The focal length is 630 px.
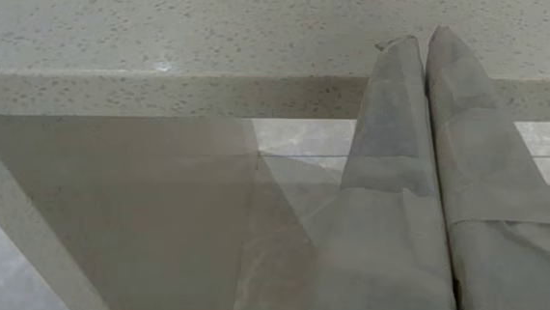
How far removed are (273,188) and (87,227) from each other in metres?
0.761

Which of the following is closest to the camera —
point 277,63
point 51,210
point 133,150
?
point 277,63

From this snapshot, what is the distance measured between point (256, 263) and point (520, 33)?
96.5 cm

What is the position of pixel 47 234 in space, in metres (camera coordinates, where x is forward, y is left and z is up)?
(0.561, 0.185, -0.064)

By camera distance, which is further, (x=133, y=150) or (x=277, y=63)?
(x=133, y=150)

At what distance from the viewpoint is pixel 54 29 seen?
41.8 centimetres

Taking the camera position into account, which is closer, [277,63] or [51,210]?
[277,63]

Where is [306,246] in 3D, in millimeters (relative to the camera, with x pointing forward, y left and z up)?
(1276, -68, -181)

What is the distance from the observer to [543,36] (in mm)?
373

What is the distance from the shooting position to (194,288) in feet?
3.181

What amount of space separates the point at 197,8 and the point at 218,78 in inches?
2.59

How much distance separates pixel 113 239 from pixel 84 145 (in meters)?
0.121

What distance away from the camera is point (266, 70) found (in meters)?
0.378

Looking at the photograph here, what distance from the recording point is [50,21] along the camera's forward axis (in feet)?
1.392

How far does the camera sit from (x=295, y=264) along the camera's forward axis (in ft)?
4.135

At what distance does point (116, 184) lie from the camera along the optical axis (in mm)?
675

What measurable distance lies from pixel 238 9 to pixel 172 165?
17.66 inches

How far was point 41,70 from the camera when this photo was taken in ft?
1.308

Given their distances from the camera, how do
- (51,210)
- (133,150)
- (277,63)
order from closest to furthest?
(277,63) < (51,210) < (133,150)

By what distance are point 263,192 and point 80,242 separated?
0.770 metres

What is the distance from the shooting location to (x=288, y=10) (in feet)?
1.345

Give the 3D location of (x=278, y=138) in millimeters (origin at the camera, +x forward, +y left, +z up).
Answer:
(1418, -13, 39)
